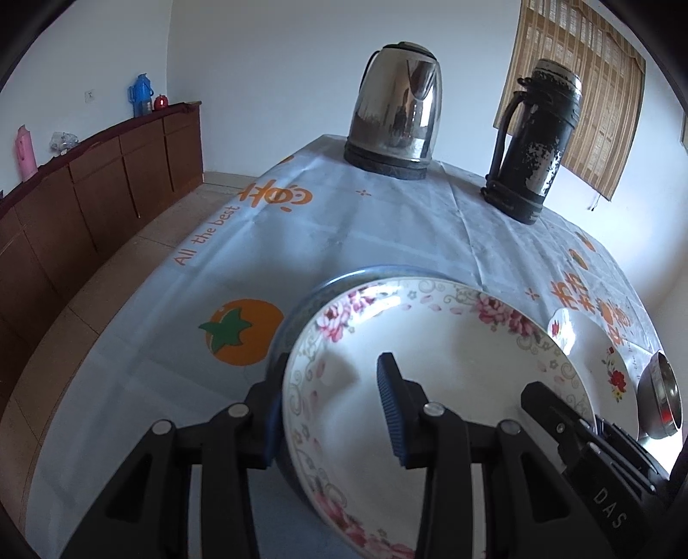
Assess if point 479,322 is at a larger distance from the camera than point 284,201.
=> nope
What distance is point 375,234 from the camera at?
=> About 26.4 centimetres.
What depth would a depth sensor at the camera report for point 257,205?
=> That's 27.5 centimetres.
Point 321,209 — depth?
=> Close to 28.5 centimetres.
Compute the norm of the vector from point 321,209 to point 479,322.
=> Roughly 20.4 centimetres.
